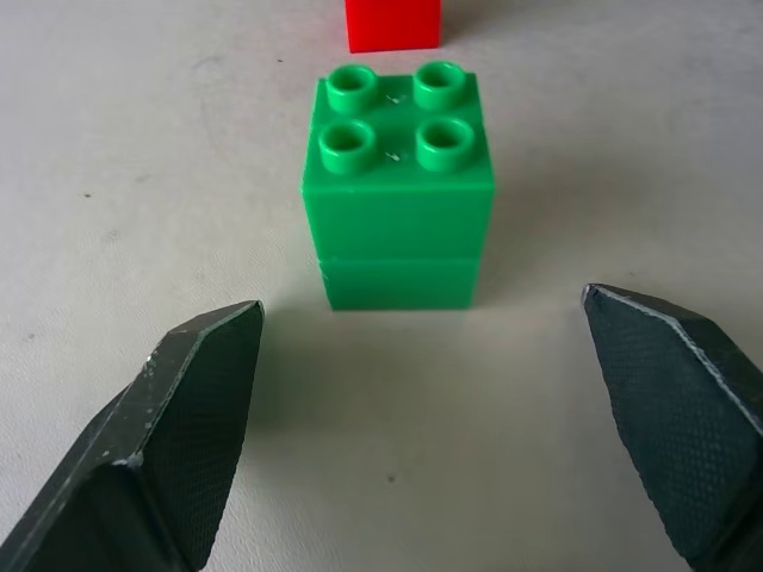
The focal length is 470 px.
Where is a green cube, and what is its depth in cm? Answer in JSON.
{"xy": [397, 192], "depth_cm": 7.5}
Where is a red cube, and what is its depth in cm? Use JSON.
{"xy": [392, 23], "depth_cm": 14.6}
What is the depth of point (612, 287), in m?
0.090
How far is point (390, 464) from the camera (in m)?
0.086
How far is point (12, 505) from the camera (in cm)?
8.6
